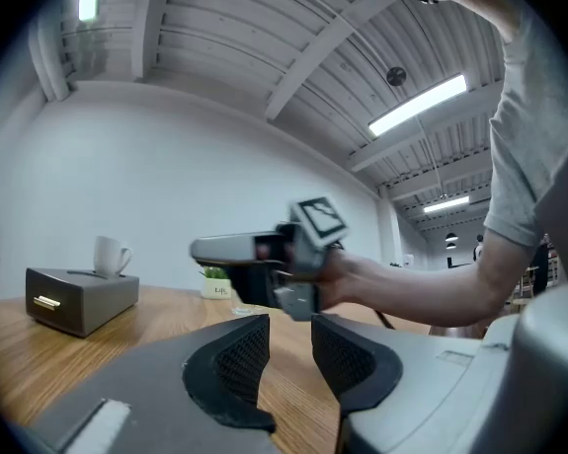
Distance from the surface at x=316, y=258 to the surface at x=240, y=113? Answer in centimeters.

About 196.1 centimeters.

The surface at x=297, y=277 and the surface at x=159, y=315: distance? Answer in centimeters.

It comes to 32.9 centimeters.

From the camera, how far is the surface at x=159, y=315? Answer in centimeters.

I'd say 23.6 centimeters.

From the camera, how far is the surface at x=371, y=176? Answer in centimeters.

The camera is 289.3 centimeters from the surface at x=371, y=176.

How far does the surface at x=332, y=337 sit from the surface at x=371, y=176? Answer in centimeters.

Approximately 358.3 centimeters.

